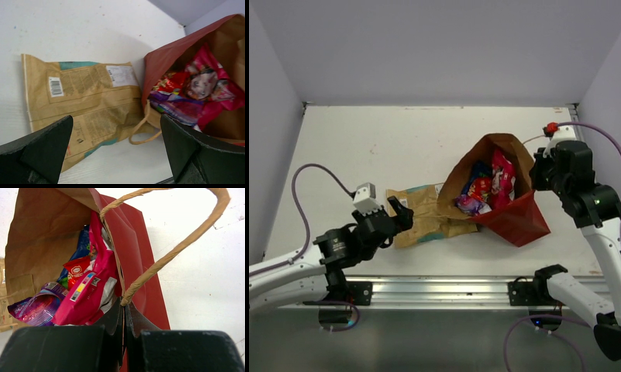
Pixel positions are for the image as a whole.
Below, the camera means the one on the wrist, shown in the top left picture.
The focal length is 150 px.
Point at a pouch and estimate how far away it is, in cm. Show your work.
Position in the image: (84, 104)
Endpoints: (29, 114), (140, 101)
Size in pixels = sqrt((140 - 29)^2 + (114 - 101)^2) = 112 px
Physical size ≈ 23.9 cm
Depth = focal length * physical size / size in pixels = 150 * 23.9 / 112 = 32.0 cm
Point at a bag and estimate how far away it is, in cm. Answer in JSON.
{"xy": [172, 57], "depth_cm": 34.4}
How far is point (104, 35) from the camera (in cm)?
42.0
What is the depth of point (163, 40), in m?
0.63
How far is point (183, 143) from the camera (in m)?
0.10
